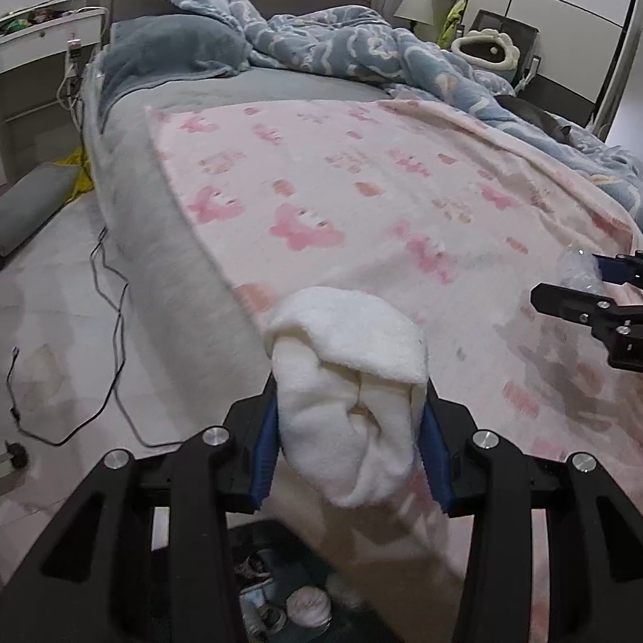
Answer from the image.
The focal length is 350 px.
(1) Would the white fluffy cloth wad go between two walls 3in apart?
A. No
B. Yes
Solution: B. Yes
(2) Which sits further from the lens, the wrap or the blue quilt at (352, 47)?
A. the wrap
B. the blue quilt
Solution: B. the blue quilt
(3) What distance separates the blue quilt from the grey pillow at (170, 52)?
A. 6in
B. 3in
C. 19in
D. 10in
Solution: C. 19in
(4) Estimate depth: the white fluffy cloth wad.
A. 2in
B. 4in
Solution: B. 4in
